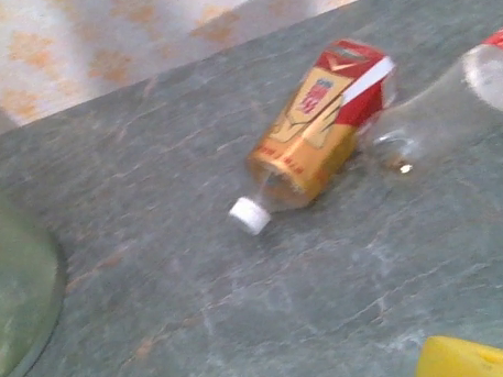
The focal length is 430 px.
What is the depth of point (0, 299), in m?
0.354
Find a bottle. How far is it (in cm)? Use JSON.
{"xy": [500, 78], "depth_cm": 30.9}
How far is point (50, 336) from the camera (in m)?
0.408
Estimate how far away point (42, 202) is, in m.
0.511
